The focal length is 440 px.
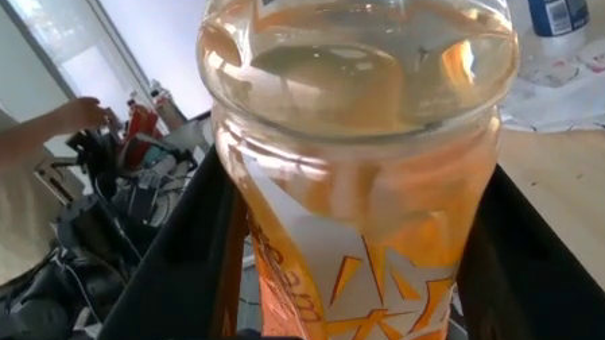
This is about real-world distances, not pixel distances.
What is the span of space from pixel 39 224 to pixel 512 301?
5.291 ft

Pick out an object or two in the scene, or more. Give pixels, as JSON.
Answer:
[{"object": "bottle", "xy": [359, 162]}]

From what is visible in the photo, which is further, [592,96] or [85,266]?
[85,266]

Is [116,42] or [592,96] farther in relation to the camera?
[116,42]

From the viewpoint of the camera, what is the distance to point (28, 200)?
56.22 inches

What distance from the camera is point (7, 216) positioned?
1.368 m

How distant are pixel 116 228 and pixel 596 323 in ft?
1.668

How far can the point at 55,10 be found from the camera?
3.341 metres

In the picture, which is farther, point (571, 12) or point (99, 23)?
point (99, 23)

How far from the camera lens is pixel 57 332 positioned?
1.736 feet

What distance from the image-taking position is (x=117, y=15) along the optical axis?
3635mm

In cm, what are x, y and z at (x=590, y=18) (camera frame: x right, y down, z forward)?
(34.1, -17.9, 50.6)

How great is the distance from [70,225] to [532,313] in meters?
0.506

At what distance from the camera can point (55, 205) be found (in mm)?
1499

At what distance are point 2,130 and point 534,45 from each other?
1.606 meters

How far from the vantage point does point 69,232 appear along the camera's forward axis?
488 millimetres

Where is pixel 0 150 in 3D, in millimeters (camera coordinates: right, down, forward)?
(-962, -63, 1418)

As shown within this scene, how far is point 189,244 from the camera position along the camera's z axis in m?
0.086
